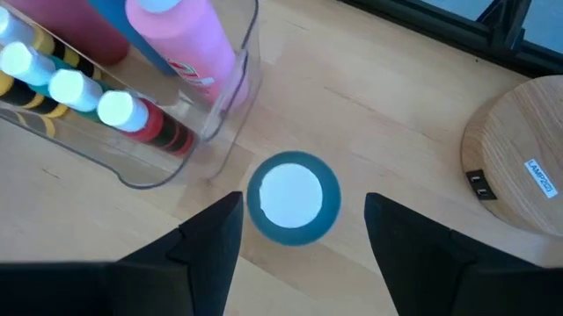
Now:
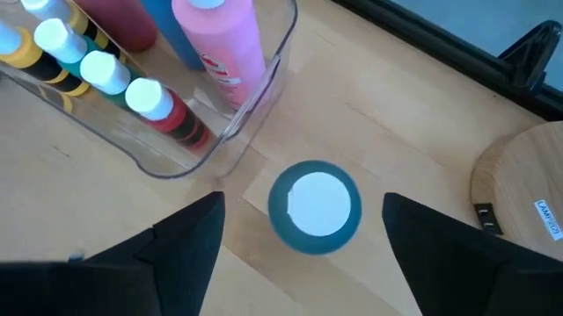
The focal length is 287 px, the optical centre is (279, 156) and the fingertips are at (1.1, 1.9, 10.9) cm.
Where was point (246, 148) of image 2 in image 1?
[232, 146]
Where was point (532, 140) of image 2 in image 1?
[517, 100]
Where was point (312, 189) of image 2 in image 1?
[282, 182]
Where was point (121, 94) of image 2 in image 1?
[94, 110]
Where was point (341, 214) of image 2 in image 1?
[313, 203]
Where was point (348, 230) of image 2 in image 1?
[327, 216]
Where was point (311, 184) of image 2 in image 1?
[280, 176]
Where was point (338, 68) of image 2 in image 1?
[313, 53]
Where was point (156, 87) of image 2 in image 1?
[126, 98]
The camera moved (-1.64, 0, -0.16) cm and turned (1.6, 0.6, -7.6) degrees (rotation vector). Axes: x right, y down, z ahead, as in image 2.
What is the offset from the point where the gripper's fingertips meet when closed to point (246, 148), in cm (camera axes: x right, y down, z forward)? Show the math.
Match in image 1: (232, 146)
Lens distortion: small
Without the rotation = (232, 146) rotated by (-1.6, -0.6, 7.6) degrees = (230, 148)
Parallax in x = 230 - 246 = -16 px
Pixels from centre = 230 - 279 = -49 px
Depth = (focal length * move right - pixels from centre * move ahead) / parallax = (287 * (-1.64) - (-49) * (-0.16)) / (-16) = (-470.68 - 7.84) / (-16) = -478.52 / (-16) = 29.9 cm
Right of the camera = (x - centre x) * depth / focal length = (246 - 279) * 29.9 / 287 = -3.4 cm
Down from the camera = (y - centre y) * depth / focal length = (148 - 156) * 29.9 / 287 = -0.8 cm
Offset = (right, down, depth) - fingertips = (-3.4, -0.8, 29.9) - (1.1, 1.9, 10.9) = (-4.5, -2.7, 19.0) cm
Between the fingers? no
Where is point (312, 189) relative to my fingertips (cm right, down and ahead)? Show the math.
Match in image 1: (282, 182)
Lens distortion: small
Without the rotation = (282, 182) rotated by (-1.6, -0.6, 7.6) degrees = (275, 190)
Parallax in x = 275 - 312 = -37 px
Pixels from centre = 275 - 279 = -4 px
Depth = (focal length * move right - pixels from centre * move ahead) / parallax = (287 * (-1.64) - (-4) * (-0.16)) / (-37) = (-470.68 - 0.64) / (-37) = -471.32 / (-37) = 12.7 cm
Right of the camera = (x - centre x) * depth / focal length = (312 - 279) * 12.7 / 287 = 1.5 cm
Down from the camera = (y - centre y) * depth / focal length = (189 - 156) * 12.7 / 287 = 1.5 cm
Offset = (right, down, depth) - fingertips = (1.5, 1.5, 12.7) - (1.1, 1.9, 10.9) = (0.4, -0.4, 1.8) cm
Between the fingers? no
